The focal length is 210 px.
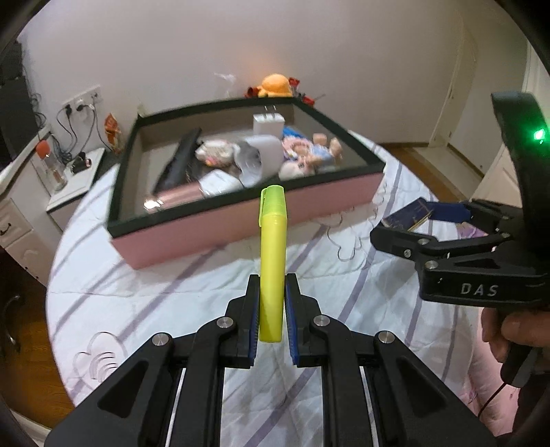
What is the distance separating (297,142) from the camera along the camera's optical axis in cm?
26.5

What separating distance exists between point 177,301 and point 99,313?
0.267ft

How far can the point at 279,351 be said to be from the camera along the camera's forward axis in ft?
0.443

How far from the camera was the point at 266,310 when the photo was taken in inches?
4.07

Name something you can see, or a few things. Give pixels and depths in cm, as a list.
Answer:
- pink box [241, 227]: 18.3 cm
- yellow highlighter [272, 261]: 11.0 cm

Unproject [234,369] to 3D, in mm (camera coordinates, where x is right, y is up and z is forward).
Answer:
(-25, -101, 124)

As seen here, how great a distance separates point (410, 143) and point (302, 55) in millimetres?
1901

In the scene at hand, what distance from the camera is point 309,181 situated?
17.7cm

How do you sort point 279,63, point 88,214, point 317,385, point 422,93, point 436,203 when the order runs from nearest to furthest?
point 317,385, point 436,203, point 88,214, point 279,63, point 422,93

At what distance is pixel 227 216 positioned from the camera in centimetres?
16.7

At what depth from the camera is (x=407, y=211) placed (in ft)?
0.482

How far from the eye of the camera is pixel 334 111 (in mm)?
1349

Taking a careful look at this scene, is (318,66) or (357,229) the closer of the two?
(357,229)

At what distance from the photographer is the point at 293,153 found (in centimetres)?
25.1

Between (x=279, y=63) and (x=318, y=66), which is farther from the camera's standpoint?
(x=318, y=66)

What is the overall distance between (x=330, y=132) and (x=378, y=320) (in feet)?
0.817

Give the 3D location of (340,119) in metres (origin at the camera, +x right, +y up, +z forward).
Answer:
(0.546, 0.825, 1.431)

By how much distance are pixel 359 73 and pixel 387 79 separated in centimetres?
36.3
